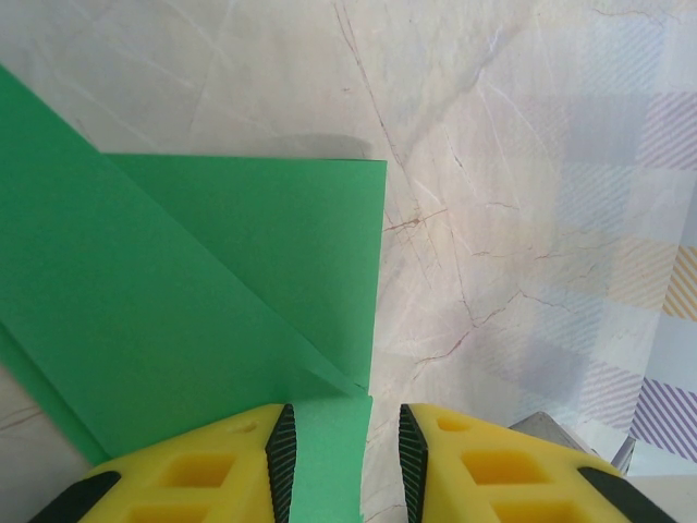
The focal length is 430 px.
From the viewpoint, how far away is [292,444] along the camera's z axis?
0.302ft

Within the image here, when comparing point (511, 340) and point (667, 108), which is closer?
point (511, 340)

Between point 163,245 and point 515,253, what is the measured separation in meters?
0.134

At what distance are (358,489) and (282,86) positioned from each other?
0.107 meters

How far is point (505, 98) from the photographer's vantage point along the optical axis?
0.131 meters

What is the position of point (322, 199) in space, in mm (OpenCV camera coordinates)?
(-4, -13, 86)

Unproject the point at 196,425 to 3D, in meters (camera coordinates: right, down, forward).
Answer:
(-0.027, 0.030, 0.077)

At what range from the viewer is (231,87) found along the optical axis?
0.069m

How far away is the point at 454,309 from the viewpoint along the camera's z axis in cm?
13.8

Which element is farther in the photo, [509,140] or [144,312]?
[509,140]

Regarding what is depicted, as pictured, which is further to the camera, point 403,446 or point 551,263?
point 551,263

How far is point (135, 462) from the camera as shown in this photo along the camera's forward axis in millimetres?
66

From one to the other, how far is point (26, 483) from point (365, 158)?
0.269ft

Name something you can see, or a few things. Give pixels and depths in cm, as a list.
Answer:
- paper (197,283): 7.1 cm

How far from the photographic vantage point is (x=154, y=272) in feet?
0.217

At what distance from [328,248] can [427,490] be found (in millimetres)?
48

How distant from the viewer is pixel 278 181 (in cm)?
7.8

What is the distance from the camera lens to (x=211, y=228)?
0.071 m
